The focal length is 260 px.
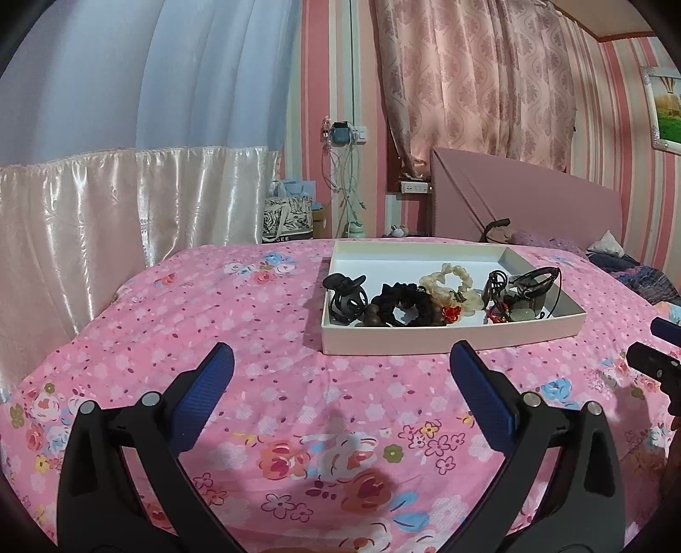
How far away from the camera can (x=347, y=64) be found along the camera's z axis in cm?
105.8

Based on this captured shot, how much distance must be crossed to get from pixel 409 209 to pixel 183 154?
116.6cm

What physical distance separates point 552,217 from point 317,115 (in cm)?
153.6

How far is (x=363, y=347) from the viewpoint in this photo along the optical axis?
0.234 meters

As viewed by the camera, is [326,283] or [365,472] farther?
[326,283]

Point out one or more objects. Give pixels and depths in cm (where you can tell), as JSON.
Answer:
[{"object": "cream scrunchie", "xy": [453, 281]}, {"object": "black scrunchie", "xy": [402, 303], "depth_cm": 31.5}, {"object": "shallow white tray", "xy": [447, 340]}]

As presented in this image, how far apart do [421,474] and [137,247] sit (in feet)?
1.767

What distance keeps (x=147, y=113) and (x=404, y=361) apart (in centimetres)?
55.6

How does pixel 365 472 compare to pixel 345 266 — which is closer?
pixel 365 472

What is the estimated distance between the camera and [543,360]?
8.00 inches

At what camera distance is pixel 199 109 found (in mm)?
470

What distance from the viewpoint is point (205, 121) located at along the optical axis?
511mm

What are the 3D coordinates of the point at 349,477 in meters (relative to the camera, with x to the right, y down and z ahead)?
(0.006, 0.128, 0.127)

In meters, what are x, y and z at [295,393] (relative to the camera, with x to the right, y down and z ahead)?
(-0.036, 0.099, 0.196)

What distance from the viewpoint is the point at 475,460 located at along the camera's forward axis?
12.6 centimetres

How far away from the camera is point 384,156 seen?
1.263m

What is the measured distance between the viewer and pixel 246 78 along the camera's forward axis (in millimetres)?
603

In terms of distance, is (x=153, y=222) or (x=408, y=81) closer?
(x=153, y=222)
